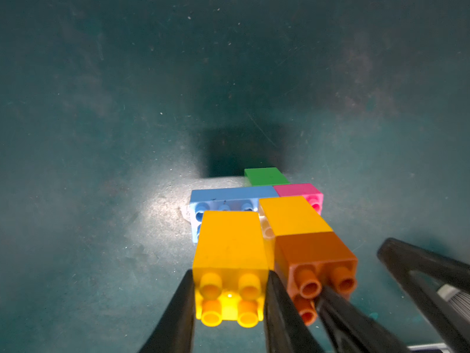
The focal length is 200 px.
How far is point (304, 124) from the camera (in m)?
0.18
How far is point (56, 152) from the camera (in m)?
0.17
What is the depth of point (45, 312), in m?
0.22
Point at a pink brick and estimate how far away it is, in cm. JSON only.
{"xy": [305, 190], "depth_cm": 13.8}
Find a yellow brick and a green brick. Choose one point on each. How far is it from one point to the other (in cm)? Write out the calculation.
Yellow brick: at (230, 267), depth ≈ 8.0 cm
Green brick: at (260, 177), depth ≈ 16.5 cm
Offset in the image plane ≈ 4.1 cm
Depth offset = 16.5 - 8.0 = 8.5 cm
Total distance = √(offset in the image plane² + depth offset²) = √(4.1² + 8.5²) = 9.4 cm
